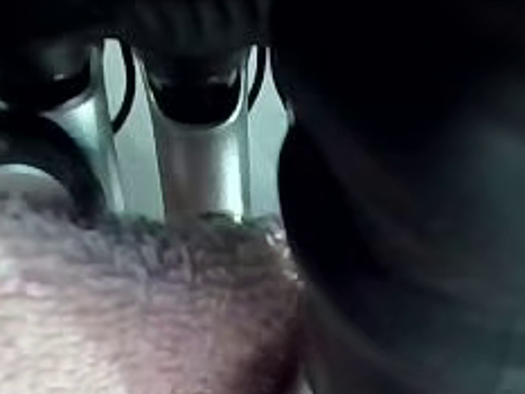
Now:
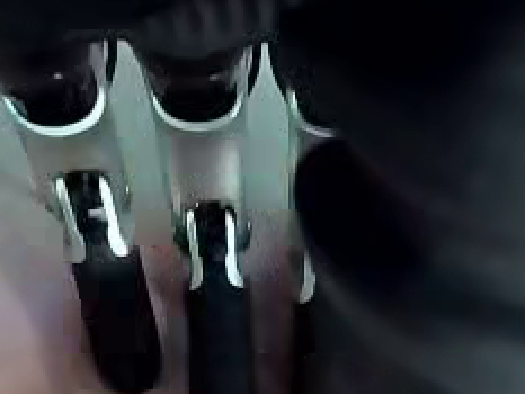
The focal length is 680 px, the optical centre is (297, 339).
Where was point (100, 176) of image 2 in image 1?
moved
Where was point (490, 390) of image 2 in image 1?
on the gripper
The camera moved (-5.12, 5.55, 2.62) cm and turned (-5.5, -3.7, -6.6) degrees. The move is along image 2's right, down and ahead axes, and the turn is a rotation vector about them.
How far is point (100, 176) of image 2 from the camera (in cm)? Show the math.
In image 1: it moved, so can't triangulate
Depth ≈ 13.1 cm
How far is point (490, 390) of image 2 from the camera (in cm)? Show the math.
In image 1: it moves with the camera, so can't triangulate
Depth ≈ 7.5 cm
